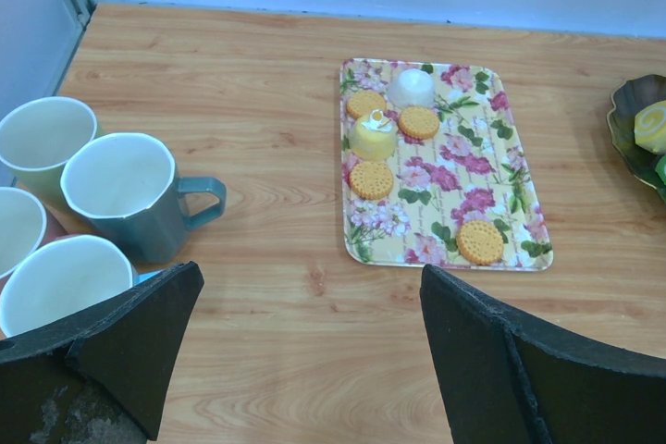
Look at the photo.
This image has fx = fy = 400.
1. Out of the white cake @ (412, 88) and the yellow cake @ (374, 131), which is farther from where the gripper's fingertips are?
The white cake.
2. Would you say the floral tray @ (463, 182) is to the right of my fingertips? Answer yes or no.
Yes.
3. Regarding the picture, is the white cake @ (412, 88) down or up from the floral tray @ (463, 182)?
Up.
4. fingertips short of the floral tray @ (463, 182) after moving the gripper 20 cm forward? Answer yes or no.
Yes.
